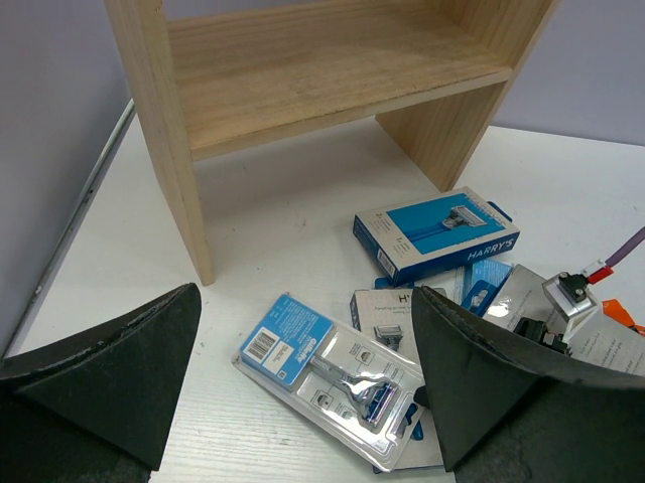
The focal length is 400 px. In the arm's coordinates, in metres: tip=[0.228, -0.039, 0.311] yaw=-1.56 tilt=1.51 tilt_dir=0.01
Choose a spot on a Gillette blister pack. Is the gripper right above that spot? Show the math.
Gillette blister pack: pixel (350, 384)
Going straight down, the gripper lands at: (278, 439)
Offset right in the image ≈ 0.067 m
Offset up in the image ≈ 0.046 m
Image right, in the arm's axes = (cos(yaw), sin(yaw)) = (cos(-1.56), sin(-1.56)) = (0.011, -1.000)
Image up, in the arm's axes = (-sin(yaw), cos(yaw)) = (1.000, 0.011)
Move = offset right × image right + offset up × image up = 0.067 × (0.011, -1.000) + 0.046 × (1.000, 0.011) = (0.047, -0.066) m
New position = tip + move = (0.228, -0.039) + (0.047, -0.066) = (0.275, -0.105) m
Distance to move = √(0.047² + (-0.066)²) = 0.081 m
Lined up (within 0.02 m)? 0.081 ≥ 0.02, so no
